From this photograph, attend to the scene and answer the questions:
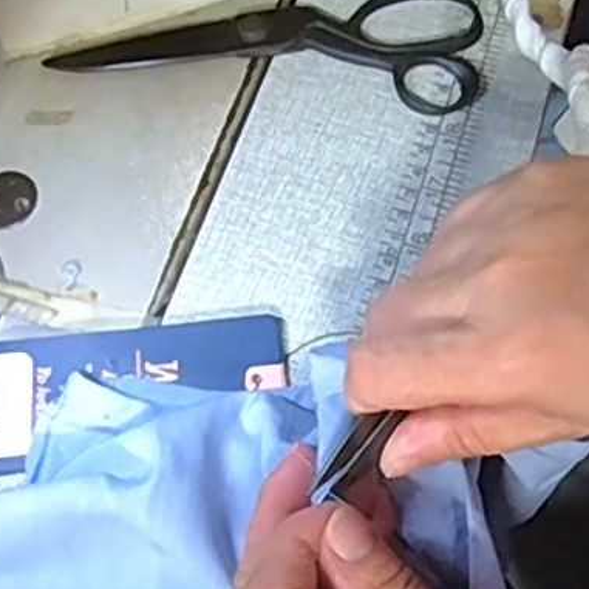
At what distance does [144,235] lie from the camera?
330mm

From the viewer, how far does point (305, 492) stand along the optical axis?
249 millimetres

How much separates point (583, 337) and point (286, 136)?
16.8 cm

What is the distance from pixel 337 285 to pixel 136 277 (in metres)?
0.074

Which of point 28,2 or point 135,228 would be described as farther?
point 28,2

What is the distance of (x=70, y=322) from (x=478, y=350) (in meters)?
0.163

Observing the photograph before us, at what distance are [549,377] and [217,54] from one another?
208 millimetres

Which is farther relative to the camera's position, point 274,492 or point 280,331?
point 280,331

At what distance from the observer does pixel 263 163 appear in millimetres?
339

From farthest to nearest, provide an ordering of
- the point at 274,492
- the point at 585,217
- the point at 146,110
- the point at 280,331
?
the point at 146,110 > the point at 280,331 > the point at 274,492 > the point at 585,217

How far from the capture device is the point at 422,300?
23.5 cm

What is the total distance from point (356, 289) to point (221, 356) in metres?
0.054

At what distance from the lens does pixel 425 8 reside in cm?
36.2

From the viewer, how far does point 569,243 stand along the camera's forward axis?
219 millimetres

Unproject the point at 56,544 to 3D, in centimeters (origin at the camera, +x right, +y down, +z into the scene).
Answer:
(-7.1, 7.5, 26.7)

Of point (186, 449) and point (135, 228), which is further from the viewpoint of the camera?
point (135, 228)

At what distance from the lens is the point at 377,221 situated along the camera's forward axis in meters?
0.327

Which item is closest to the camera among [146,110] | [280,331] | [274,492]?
[274,492]

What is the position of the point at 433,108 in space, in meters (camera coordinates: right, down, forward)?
(0.055, -0.074, 0.344)

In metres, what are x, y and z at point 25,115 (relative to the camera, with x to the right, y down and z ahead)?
(-0.108, -0.072, 0.352)

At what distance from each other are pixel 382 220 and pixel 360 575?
143mm

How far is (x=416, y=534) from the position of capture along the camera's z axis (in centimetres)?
26.8

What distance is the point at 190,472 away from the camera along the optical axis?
0.263 meters
